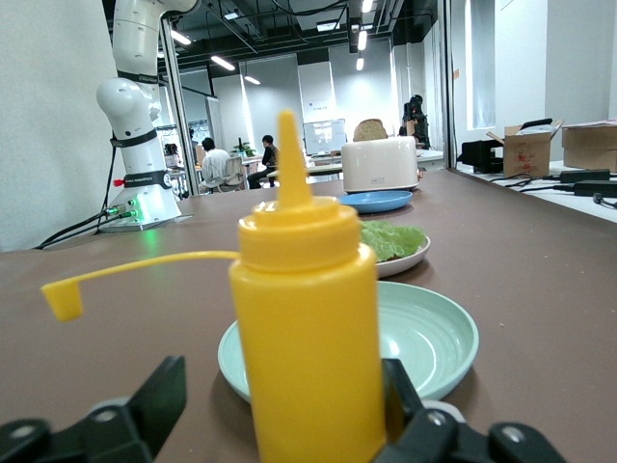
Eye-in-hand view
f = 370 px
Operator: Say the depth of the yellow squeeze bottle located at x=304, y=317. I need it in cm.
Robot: 10.2 cm
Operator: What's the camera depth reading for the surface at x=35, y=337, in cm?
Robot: 40.8 cm
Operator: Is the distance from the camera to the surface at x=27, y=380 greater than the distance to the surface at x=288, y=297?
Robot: yes
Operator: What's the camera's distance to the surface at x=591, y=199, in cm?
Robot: 78.1 cm
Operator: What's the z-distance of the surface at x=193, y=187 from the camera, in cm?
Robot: 176.9 cm
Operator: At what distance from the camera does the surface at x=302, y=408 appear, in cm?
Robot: 10.9 cm
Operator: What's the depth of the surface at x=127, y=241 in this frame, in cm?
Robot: 87.5 cm
